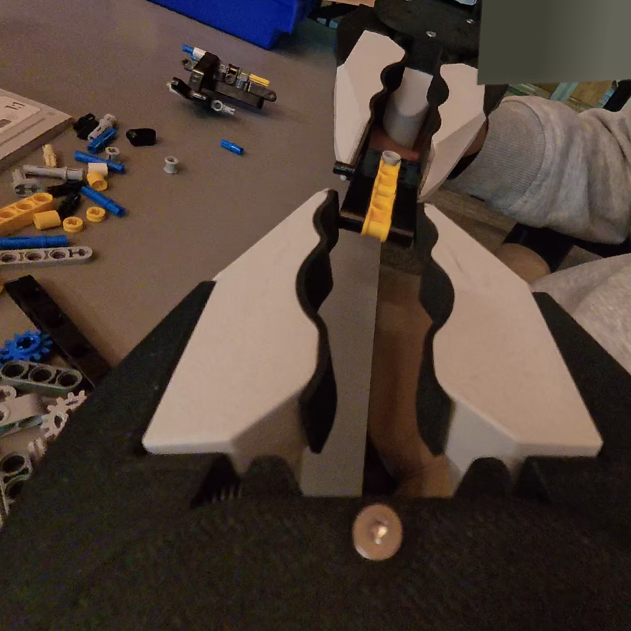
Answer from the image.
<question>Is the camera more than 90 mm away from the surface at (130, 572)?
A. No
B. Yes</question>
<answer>A</answer>
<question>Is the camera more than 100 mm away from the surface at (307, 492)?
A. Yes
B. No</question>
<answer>A</answer>
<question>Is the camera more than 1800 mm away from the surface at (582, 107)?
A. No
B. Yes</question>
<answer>B</answer>
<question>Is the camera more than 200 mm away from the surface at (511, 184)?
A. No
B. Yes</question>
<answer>B</answer>
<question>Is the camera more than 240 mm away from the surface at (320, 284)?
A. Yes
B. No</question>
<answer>B</answer>
